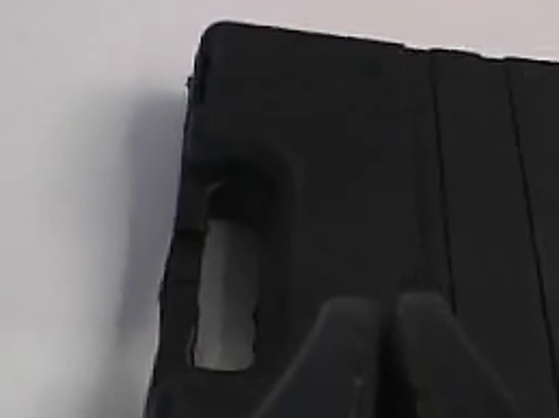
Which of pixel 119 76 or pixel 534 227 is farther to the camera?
pixel 119 76

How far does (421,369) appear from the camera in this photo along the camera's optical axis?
98 millimetres

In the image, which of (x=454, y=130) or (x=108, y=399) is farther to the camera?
(x=454, y=130)

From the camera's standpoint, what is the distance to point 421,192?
1.514ft

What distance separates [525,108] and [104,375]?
22.8 cm

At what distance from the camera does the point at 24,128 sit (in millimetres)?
531

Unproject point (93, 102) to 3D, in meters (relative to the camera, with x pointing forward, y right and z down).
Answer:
(0.545, -0.093, -0.054)

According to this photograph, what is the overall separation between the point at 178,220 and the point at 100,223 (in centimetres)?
5.8

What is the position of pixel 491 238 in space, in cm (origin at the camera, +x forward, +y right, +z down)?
(45.2, 9.1, 1.3)

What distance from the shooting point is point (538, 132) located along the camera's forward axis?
493mm

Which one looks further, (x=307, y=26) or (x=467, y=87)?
(x=307, y=26)

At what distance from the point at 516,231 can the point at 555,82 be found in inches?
3.93

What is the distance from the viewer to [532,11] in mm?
629

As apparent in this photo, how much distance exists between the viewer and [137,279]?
1.596 feet

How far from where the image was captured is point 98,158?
524 millimetres

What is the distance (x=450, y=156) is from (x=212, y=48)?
122 millimetres

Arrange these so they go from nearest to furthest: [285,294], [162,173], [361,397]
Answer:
[361,397] → [285,294] → [162,173]

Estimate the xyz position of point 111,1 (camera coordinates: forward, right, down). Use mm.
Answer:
(589, -92, -115)

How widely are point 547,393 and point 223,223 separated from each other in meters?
0.174

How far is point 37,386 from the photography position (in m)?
0.452

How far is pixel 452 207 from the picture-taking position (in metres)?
0.459

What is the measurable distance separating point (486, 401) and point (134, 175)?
43.8cm

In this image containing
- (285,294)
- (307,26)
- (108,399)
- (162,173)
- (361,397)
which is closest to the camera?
(361,397)
